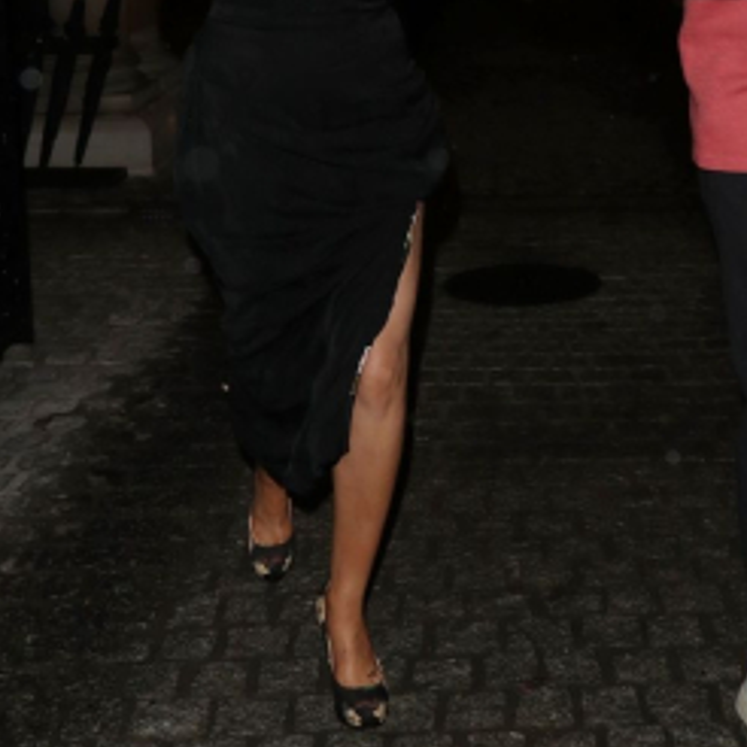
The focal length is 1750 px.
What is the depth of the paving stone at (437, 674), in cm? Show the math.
Edge pixels: (406, 666), (484, 674)
Physical size ≈ 17.5 cm
Size in the image = sqrt((484 - 406)^2 + (674 - 666)^2) = 78 px
Distance = focal length * physical size / size in the image = 1750 * 17.5 / 78 = 392.6 cm
